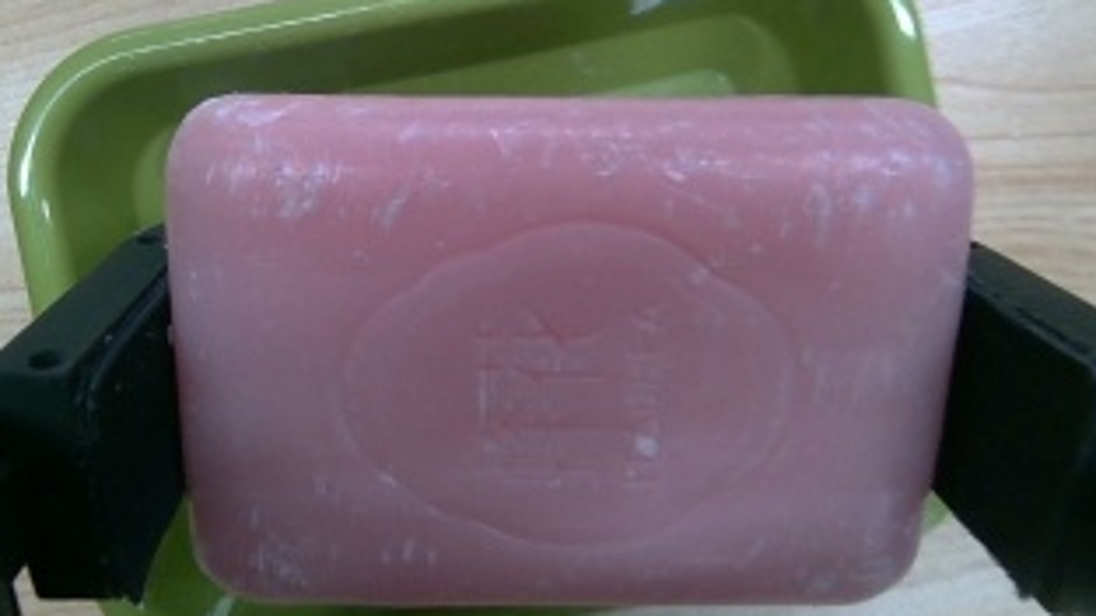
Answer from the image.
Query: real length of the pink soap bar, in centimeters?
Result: Approximately 7.5 centimetres
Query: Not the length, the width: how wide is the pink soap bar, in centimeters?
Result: Approximately 4.9 centimetres
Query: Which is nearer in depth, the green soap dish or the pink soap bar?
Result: The pink soap bar
